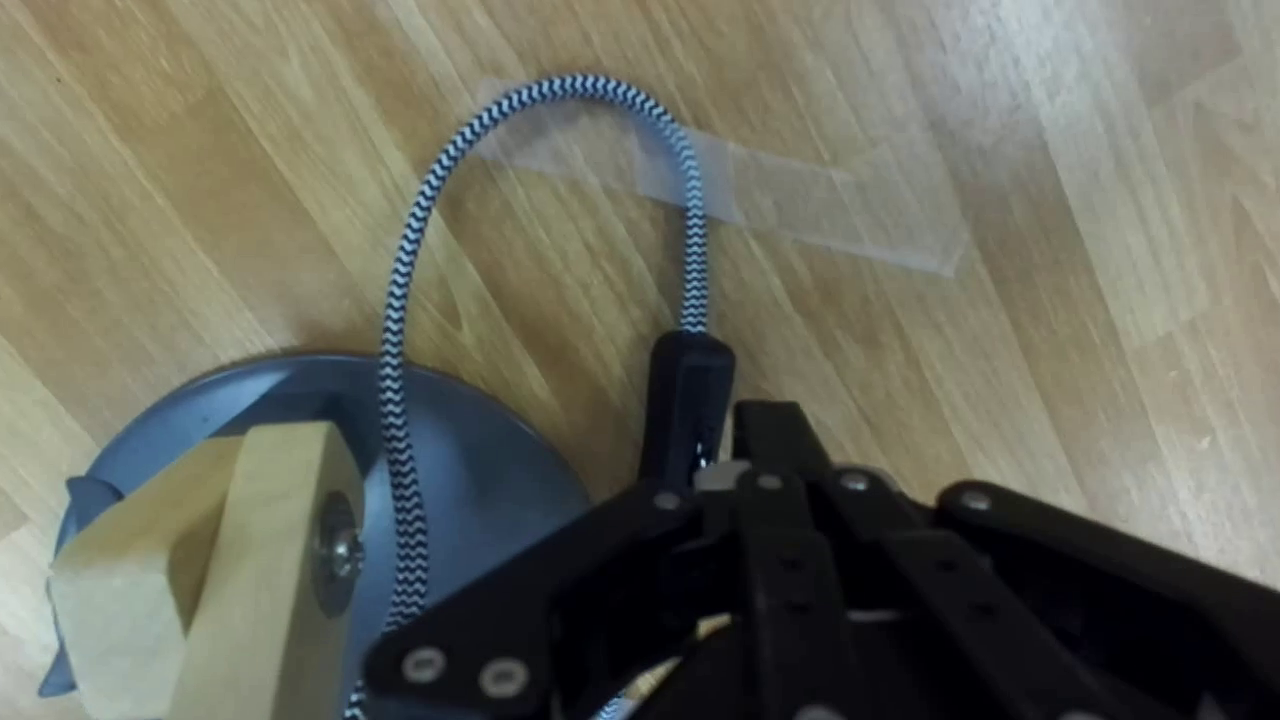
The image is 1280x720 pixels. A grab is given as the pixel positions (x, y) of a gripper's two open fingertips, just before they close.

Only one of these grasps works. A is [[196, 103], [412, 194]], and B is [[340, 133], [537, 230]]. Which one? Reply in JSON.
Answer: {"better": "B", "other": "finger_hits_object"}

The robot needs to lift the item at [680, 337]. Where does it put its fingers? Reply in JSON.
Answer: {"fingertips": [[629, 332], [738, 427]]}

